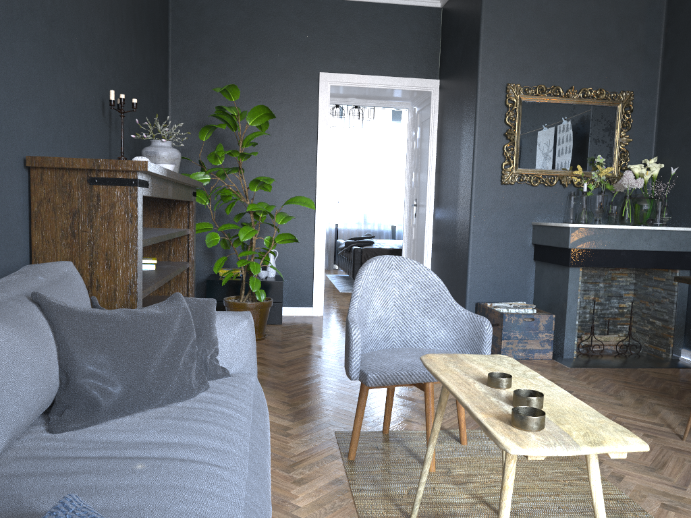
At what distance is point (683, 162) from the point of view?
14.7ft

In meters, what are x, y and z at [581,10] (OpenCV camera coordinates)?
(1.83, -2.00, 4.64)

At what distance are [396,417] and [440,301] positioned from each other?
0.68 metres

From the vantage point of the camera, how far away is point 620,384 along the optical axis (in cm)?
367

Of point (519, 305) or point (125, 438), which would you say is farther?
point (519, 305)

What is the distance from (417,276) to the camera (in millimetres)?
2672

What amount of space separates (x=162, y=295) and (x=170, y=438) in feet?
9.31

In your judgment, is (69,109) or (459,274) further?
(459,274)

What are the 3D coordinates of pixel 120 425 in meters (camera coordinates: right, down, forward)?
(-0.58, 0.41, 1.55)

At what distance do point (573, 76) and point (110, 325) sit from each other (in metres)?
4.24

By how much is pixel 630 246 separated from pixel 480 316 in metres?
2.25

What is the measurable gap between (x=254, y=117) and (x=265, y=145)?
3.81 feet

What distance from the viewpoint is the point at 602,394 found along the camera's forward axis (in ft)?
11.3

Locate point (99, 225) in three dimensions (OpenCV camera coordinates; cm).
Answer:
(-98, -17, 238)

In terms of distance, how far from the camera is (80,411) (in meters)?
1.53

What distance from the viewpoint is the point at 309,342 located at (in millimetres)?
4543

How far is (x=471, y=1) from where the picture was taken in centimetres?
479

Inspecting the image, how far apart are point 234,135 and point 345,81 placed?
1.15 meters

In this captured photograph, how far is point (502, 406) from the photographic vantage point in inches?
56.4

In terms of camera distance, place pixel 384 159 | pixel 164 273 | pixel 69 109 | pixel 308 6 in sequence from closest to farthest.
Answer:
pixel 69 109 → pixel 164 273 → pixel 308 6 → pixel 384 159

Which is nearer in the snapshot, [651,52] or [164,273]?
[164,273]

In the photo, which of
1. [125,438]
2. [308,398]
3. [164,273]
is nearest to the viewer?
[125,438]

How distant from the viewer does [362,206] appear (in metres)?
10.3
